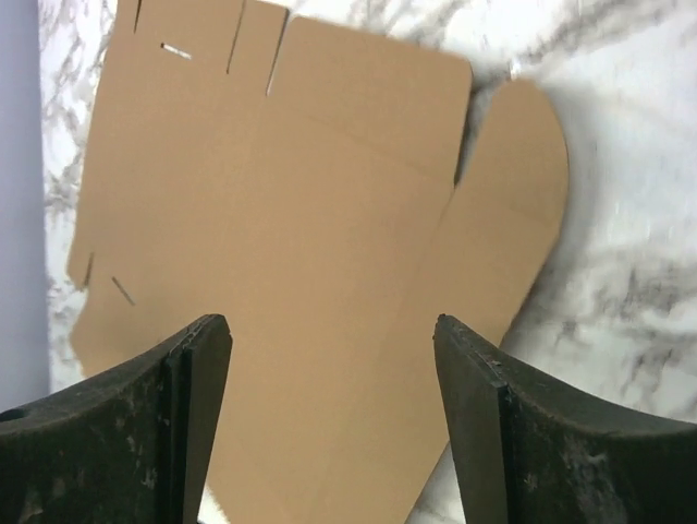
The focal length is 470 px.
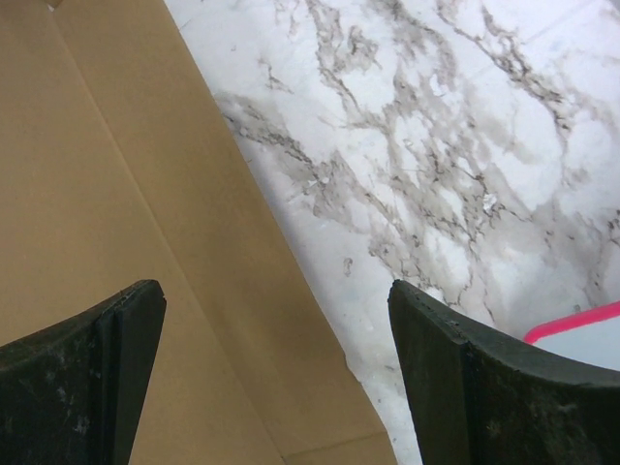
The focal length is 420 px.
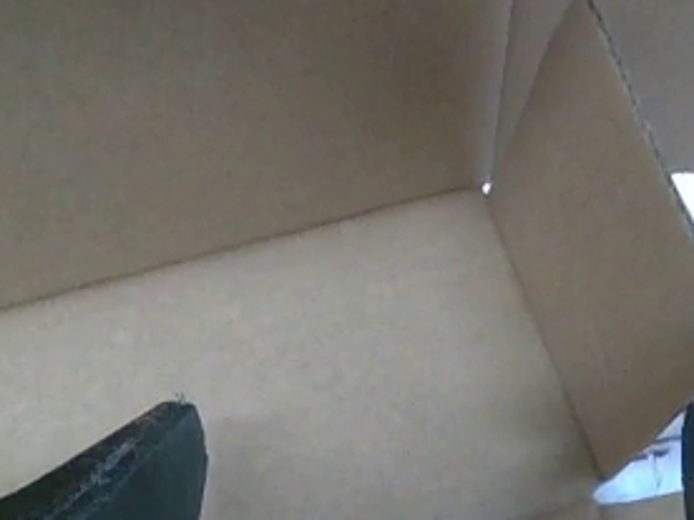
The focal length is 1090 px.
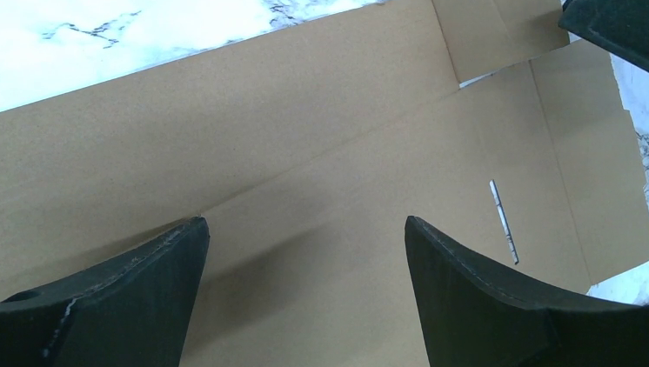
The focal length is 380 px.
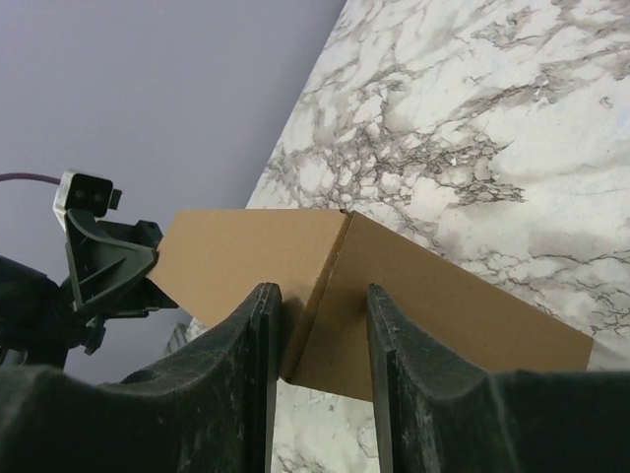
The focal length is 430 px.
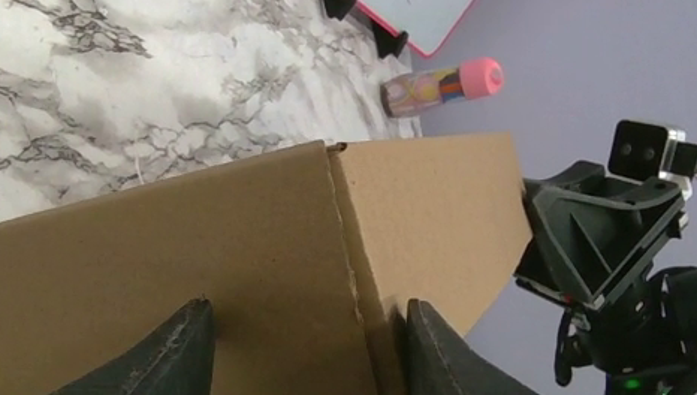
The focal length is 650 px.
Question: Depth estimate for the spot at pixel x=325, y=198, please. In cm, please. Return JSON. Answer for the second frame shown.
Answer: {"value_cm": 28.8}

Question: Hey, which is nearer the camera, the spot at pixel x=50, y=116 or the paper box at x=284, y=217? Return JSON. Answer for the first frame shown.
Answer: {"value": "paper box at x=284, y=217"}

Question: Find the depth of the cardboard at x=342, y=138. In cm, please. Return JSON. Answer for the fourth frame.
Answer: {"value_cm": 18.5}

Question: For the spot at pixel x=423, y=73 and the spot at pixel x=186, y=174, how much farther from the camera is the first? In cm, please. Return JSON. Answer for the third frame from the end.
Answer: {"value_cm": 5.7}

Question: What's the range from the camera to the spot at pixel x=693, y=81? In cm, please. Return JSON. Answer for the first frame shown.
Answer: {"value_cm": 17.6}

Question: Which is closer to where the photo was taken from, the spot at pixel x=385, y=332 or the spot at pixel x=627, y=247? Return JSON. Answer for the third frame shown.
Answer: {"value": "spot at pixel x=627, y=247"}

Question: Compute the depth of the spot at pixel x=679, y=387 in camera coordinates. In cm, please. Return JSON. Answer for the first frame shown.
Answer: {"value_cm": 18.0}

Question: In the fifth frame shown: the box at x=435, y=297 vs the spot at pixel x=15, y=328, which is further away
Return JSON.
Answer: {"value": "spot at pixel x=15, y=328"}

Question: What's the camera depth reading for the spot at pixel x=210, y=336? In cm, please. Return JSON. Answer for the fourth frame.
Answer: {"value_cm": 15.7}

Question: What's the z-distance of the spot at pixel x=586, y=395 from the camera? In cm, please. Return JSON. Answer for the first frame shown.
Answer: {"value_cm": 8.4}

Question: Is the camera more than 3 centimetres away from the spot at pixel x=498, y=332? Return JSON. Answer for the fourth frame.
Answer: {"value": true}

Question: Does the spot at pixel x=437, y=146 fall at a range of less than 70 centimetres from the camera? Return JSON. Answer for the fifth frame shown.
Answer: {"value": true}

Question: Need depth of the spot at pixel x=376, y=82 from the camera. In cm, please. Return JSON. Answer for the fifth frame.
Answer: {"value_cm": 51.0}

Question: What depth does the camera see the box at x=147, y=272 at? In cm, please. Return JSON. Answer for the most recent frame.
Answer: {"value_cm": 15.1}

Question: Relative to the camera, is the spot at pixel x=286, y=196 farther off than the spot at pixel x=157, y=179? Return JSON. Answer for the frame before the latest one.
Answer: {"value": false}

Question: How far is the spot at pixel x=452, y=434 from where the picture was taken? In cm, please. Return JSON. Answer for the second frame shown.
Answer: {"value_cm": 9.2}

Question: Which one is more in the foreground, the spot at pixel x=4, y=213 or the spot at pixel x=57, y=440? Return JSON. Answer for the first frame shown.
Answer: {"value": "spot at pixel x=57, y=440"}

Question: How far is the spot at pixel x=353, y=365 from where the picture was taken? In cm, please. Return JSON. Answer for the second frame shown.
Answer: {"value_cm": 28.1}

